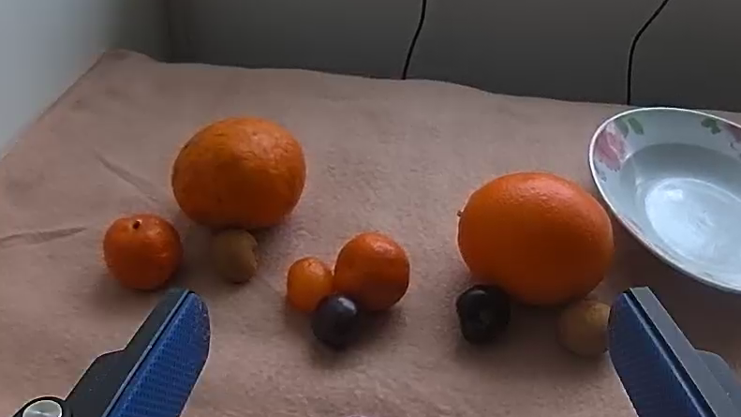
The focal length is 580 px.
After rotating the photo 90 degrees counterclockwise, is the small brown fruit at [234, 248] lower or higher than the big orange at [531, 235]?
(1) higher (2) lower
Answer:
2
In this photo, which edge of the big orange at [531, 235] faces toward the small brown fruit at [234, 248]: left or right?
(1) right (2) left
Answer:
2
